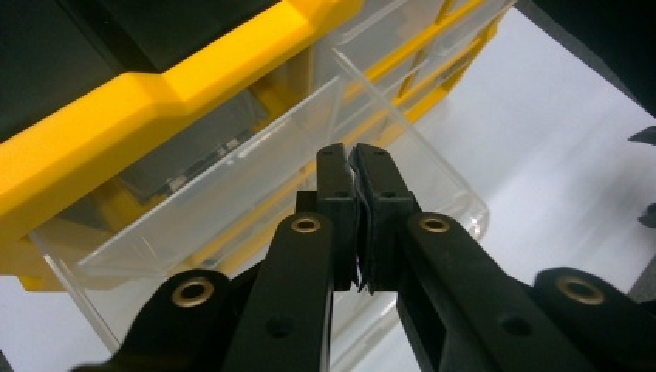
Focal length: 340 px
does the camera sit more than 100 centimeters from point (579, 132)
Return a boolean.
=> False
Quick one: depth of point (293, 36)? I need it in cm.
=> Estimated at 12.0 centimeters.
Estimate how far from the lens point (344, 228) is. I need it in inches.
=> Looks like 3.4 inches.
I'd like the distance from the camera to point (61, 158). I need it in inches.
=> It's 3.6 inches away.
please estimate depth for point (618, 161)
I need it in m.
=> About 0.462 meters.
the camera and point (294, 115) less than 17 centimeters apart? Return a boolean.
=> True
